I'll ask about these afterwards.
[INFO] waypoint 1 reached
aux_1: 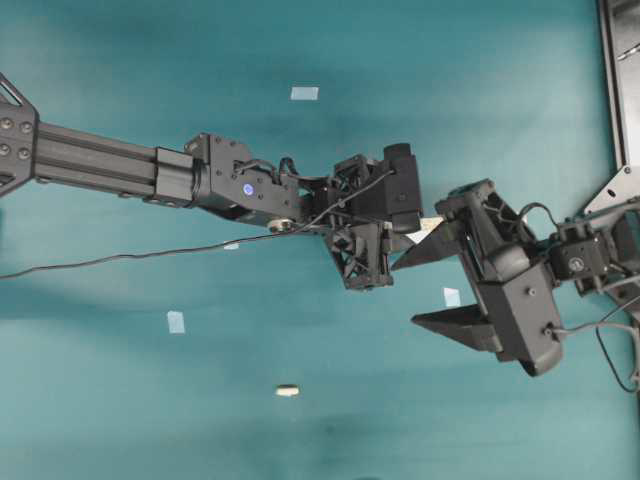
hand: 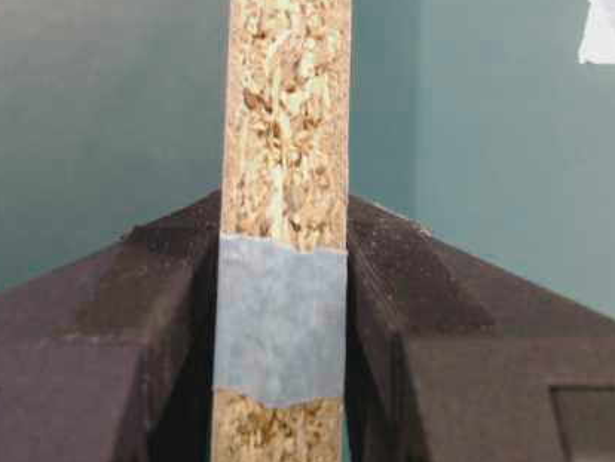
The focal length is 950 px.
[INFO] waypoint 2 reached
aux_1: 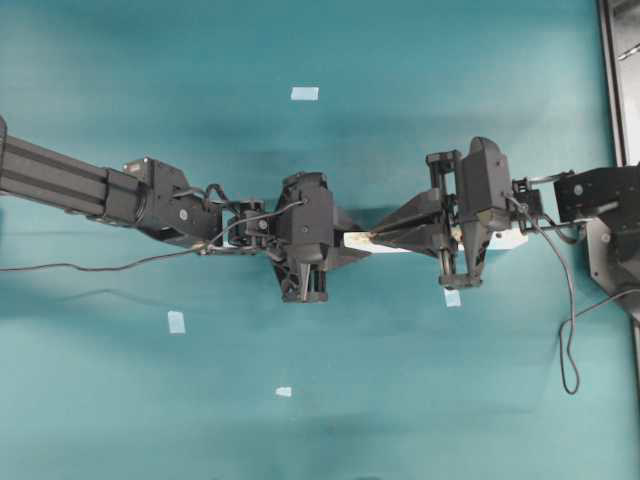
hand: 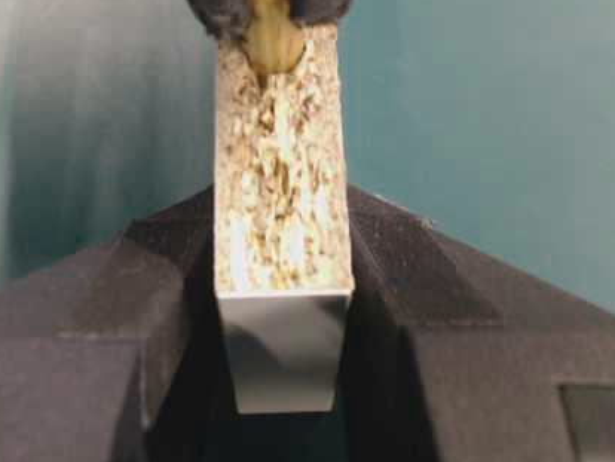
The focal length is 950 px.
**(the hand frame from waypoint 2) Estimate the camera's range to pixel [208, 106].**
19.1 cm.

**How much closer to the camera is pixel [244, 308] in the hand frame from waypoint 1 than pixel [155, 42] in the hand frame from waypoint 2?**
8.1 cm.

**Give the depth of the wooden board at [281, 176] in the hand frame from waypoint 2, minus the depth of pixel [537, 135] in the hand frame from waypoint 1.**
-8.6 cm.

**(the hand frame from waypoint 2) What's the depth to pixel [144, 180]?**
18.5 cm.

